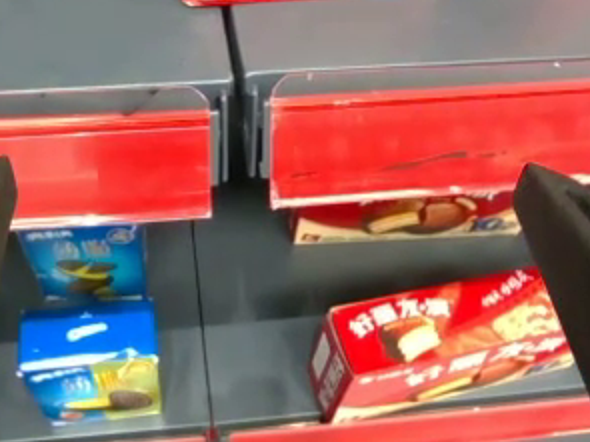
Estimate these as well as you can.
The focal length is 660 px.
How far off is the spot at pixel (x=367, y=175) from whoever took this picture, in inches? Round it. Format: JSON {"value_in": 10}
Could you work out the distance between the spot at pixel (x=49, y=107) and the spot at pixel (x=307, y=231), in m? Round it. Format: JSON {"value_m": 0.47}
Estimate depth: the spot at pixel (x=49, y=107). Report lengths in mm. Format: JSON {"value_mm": 212}
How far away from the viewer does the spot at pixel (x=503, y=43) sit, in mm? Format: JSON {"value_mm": 244}
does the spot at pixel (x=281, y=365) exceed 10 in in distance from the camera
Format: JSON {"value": true}
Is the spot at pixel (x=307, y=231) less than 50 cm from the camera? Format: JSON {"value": false}
